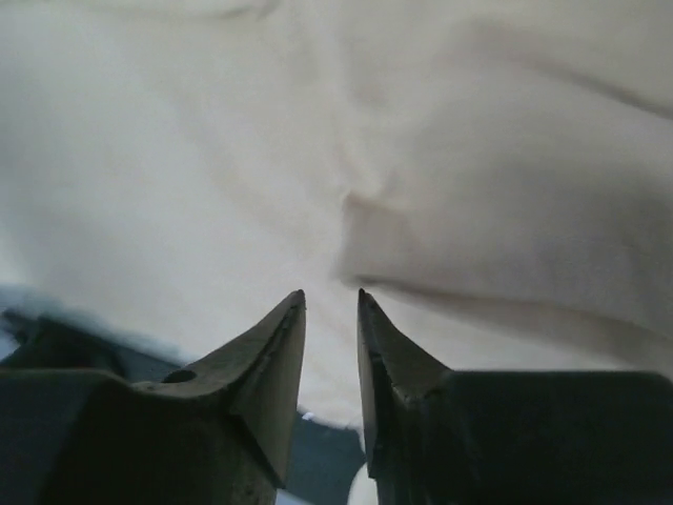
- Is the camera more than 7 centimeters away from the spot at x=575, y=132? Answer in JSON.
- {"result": true}
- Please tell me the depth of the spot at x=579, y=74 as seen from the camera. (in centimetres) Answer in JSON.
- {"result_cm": 11.1}
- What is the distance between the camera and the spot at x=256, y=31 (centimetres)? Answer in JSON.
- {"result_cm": 15.0}
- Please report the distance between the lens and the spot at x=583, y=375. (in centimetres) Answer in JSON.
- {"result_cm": 3.4}
